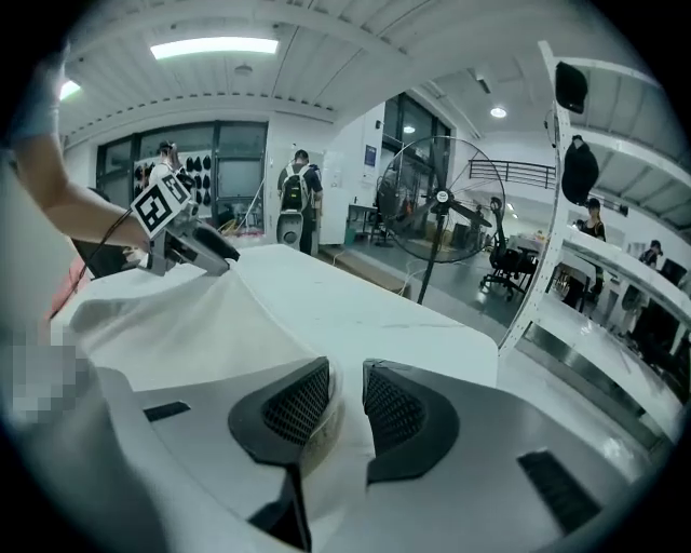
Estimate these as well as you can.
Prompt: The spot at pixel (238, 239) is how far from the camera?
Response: 230.4 cm from the camera.

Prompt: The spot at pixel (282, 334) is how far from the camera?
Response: 18.5 cm from the camera.

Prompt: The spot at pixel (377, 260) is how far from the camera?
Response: 227.1 cm from the camera.

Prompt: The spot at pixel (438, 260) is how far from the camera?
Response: 97.0 cm from the camera.

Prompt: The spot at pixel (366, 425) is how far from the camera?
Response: 10.1 cm from the camera.

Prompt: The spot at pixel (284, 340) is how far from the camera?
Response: 17.6 cm from the camera.

